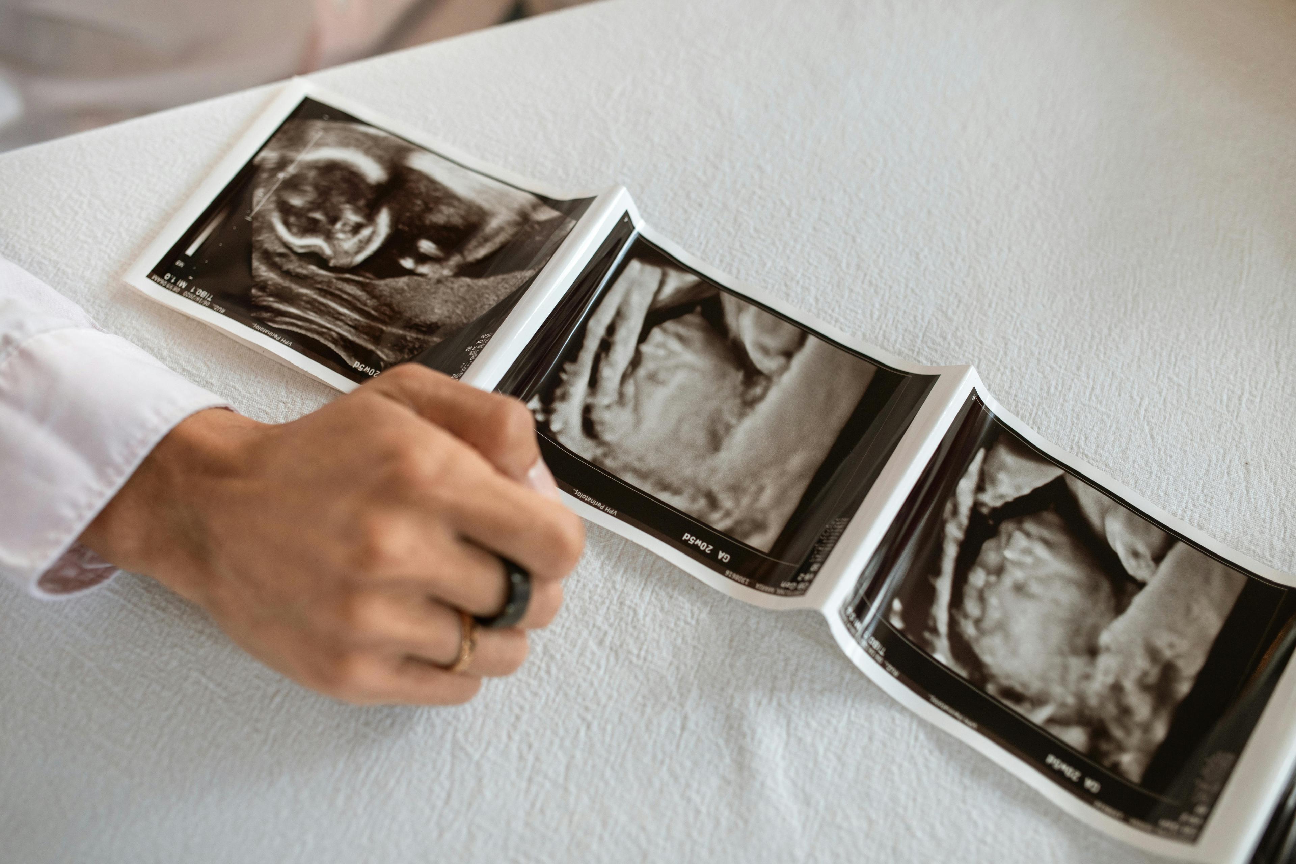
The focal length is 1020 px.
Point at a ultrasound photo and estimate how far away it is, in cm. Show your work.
Pixel: (362, 242)
Opposite edges: (175, 246), (568, 231)
Apparent size = √((568 − 175)² + (246 − 231)²) = 393 px
Physical size ≈ 8.8 cm
Distance = focal length × physical size / apparent size = 1020 × 8.8 / 393 = 22.8 cm
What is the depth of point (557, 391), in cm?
21.3
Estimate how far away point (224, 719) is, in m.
0.187
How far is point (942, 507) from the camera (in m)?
0.204
